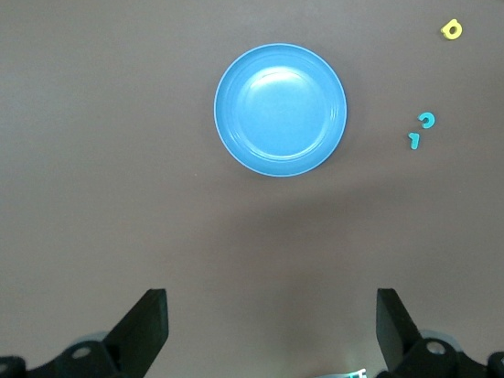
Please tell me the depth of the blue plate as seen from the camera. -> 54.6 centimeters.
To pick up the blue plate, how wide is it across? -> 19.7 centimeters.
